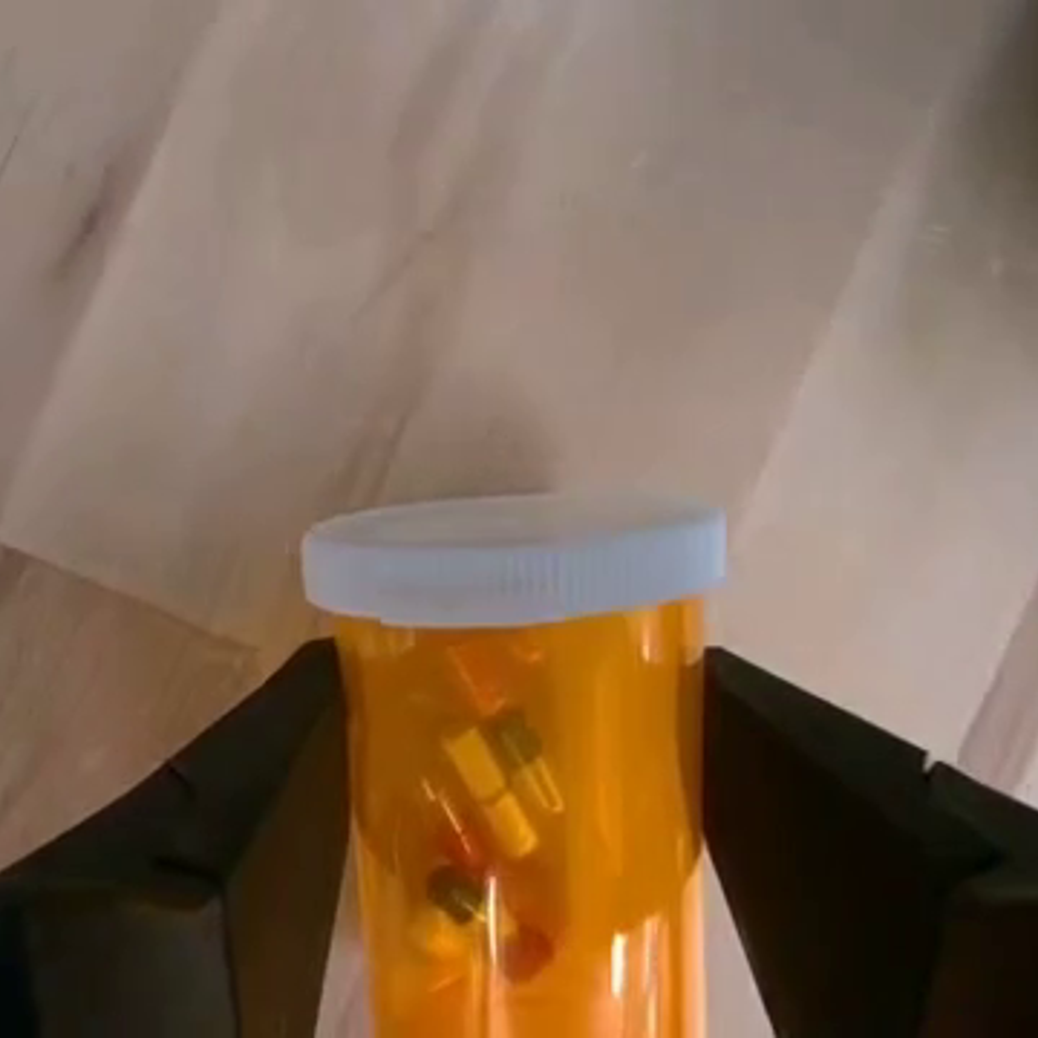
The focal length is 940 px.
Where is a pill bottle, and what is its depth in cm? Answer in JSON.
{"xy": [514, 604], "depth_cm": 8.0}
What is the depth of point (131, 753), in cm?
12.2
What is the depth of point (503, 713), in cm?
8.4
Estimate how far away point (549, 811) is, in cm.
8.5
